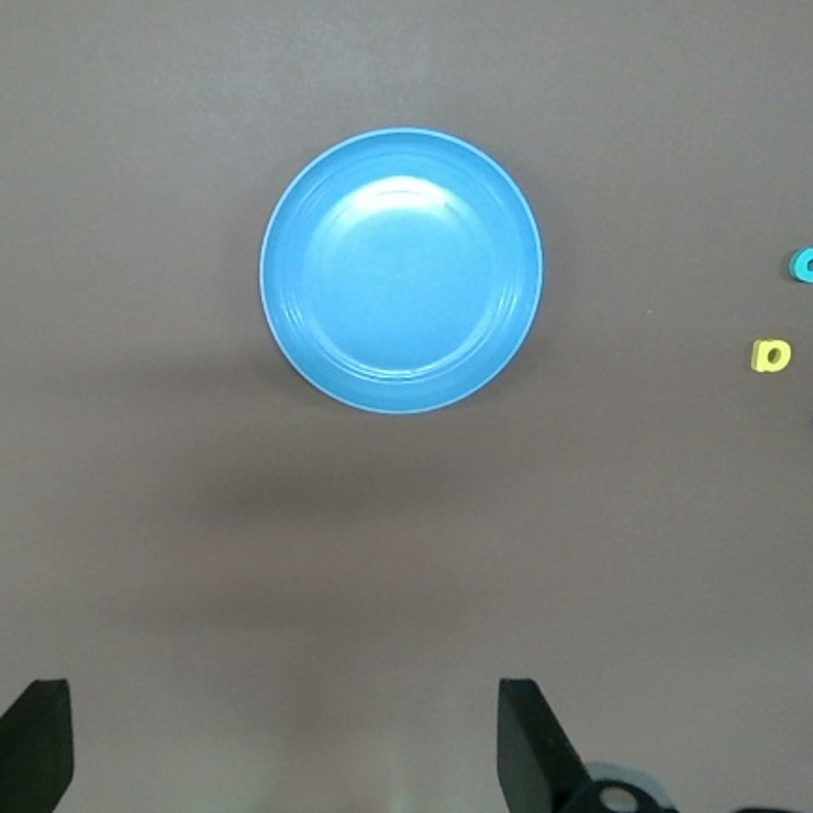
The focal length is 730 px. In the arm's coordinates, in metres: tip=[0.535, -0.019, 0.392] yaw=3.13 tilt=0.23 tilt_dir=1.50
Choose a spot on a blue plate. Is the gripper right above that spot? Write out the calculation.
Blue plate: pixel (399, 253)
Spot straight below the gripper: (324, 341)
Gap right in the picture ≈ 0.054 m
Gap up in the picture ≈ 0.062 m
Picture right, in the arm's axes = (cos(yaw), sin(yaw)) = (cos(3.13), sin(3.13)) = (-1.000, 0.012)
Picture up, in the arm's axes = (-sin(yaw), cos(yaw)) = (-0.012, -1.000)
Move = gap right × picture right + gap up × picture up = 0.054 × (-1.000, 0.012) + 0.062 × (-0.012, -1.000) = (-0.055, -0.061) m
New position = tip + move = (0.535, -0.019) + (-0.055, -0.061) = (0.480, -0.080) m
Length of the move = √((-0.055)² + (-0.061)²) = 0.082 m
Lined up (within 0.02 m)? 0.082 ≥ 0.02, so no
